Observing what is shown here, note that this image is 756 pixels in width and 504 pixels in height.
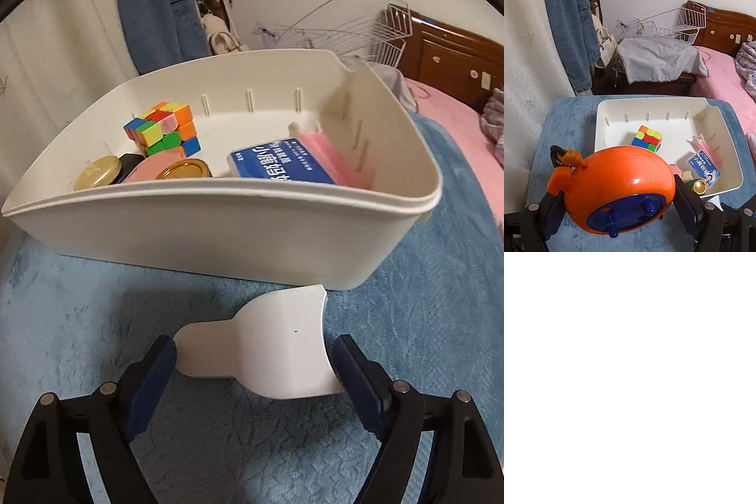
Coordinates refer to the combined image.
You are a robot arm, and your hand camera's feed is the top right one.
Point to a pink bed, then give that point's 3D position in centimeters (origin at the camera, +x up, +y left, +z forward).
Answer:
[727,83], at (27.0, -59.1, 72.3)

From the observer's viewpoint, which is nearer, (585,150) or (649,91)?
(585,150)

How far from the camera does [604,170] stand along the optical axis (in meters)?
0.077

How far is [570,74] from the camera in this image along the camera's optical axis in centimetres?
59.1

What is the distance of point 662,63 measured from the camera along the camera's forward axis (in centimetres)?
79.2

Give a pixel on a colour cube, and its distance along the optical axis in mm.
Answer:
(647, 137), 323 mm

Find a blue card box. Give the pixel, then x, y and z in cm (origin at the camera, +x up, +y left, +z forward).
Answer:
(704, 167), at (-9.2, -17.3, 29.8)

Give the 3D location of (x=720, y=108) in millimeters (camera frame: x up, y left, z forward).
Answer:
(65, -317, 444)

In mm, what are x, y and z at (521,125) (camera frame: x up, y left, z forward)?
(8, 298, 324)

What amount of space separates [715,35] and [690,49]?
0.418 metres

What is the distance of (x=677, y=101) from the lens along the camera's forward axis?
1.174 ft

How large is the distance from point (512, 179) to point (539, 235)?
341mm

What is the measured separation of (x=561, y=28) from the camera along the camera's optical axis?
43.4cm

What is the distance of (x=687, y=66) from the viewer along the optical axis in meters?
0.796

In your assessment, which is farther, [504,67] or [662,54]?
[662,54]

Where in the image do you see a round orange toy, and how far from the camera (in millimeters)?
(619,185), 73 millimeters

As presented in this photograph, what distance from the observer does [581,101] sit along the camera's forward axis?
462 mm

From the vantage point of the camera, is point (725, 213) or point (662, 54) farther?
point (662, 54)

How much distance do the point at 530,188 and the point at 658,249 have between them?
1.152 feet

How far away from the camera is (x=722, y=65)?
2.716ft

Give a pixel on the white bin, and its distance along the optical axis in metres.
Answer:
(721, 140), 0.319 metres

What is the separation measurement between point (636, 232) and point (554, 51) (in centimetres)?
53.9
